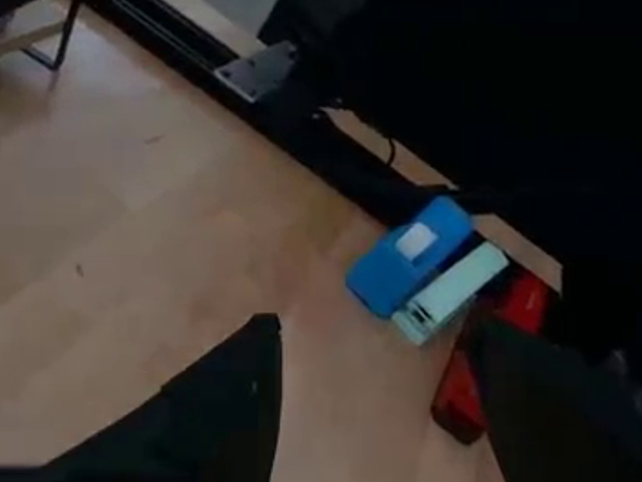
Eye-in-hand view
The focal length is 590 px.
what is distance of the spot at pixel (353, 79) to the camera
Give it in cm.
Approximately 53.7 cm.
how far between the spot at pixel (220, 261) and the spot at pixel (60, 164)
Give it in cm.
Approximately 13.2 cm.
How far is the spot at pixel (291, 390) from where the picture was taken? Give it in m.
0.382 m, roughly.
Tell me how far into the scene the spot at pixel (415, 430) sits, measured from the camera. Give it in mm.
Somewhere near 413 mm.
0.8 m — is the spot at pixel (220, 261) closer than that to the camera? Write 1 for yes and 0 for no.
1
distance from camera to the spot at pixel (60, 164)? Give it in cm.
41.7 cm or so.
